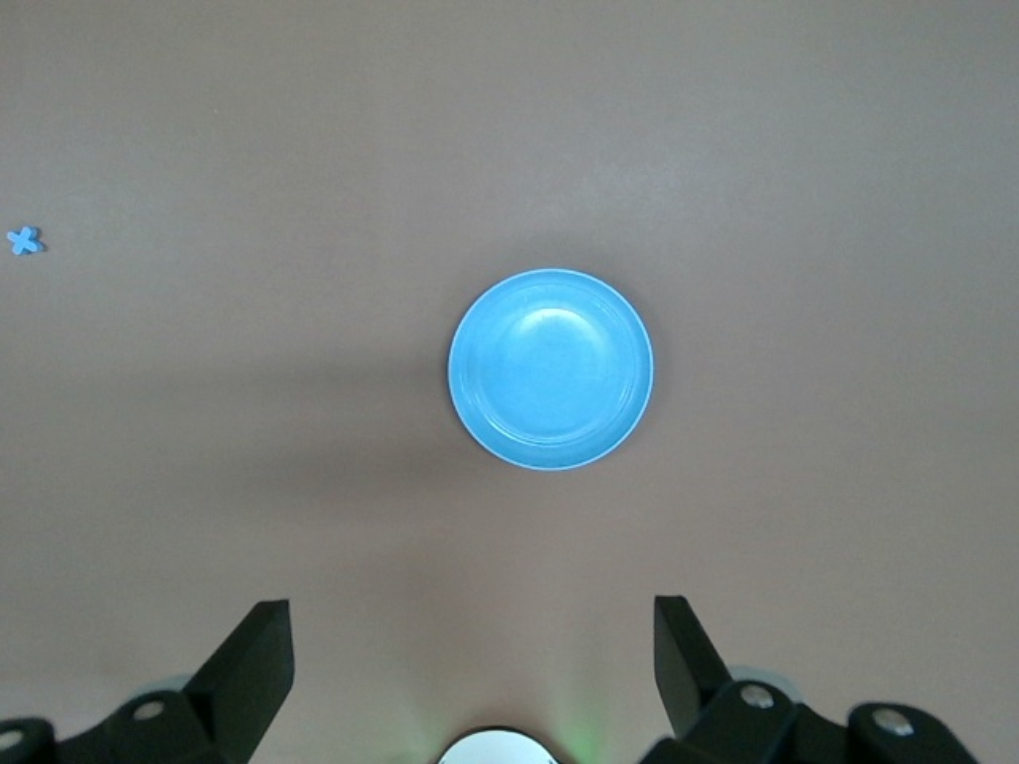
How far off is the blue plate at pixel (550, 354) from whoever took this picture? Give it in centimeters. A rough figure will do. 61 cm.
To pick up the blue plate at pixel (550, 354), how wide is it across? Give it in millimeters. About 195 mm.
